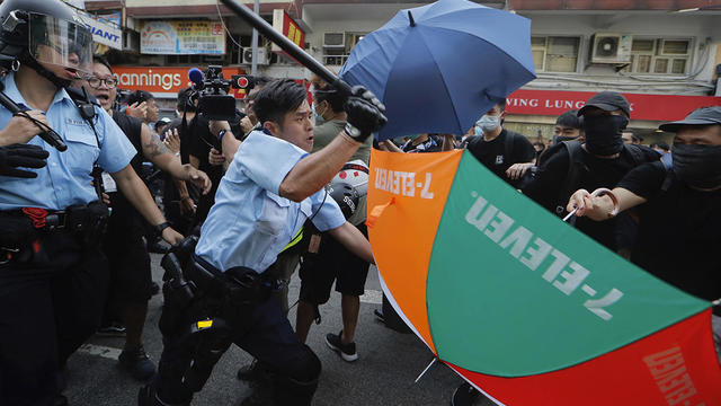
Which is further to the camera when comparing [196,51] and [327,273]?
[196,51]

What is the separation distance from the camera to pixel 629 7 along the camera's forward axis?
1127 cm

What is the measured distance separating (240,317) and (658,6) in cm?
1459

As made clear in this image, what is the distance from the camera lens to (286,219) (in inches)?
68.3

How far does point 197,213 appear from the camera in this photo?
2.90 metres

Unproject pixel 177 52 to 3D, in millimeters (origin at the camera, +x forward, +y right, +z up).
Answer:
(14023, -6676, 5485)

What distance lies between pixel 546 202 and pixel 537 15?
12419mm

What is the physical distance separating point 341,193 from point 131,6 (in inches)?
611

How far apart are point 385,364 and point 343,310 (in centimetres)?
53

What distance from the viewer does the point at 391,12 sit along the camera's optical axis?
1325cm

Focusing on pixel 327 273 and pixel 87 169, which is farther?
pixel 327 273

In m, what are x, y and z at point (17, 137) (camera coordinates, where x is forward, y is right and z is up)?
(1.60, -1.43, 0.27)

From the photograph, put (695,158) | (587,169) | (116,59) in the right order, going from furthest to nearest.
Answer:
1. (116,59)
2. (587,169)
3. (695,158)

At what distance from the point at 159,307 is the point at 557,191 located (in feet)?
11.8

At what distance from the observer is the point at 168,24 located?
14.0 metres

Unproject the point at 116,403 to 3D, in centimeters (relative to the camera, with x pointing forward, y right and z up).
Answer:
(232, -147, -121)

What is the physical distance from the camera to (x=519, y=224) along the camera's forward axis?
1.05 m

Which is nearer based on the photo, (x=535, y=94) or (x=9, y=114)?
(x=9, y=114)

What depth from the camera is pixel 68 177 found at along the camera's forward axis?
6.03ft

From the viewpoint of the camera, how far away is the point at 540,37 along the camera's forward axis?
13.0m

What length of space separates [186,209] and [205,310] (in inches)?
67.0

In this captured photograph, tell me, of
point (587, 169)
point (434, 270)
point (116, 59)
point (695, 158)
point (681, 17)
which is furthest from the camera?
point (116, 59)

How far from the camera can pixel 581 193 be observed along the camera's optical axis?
1773 mm
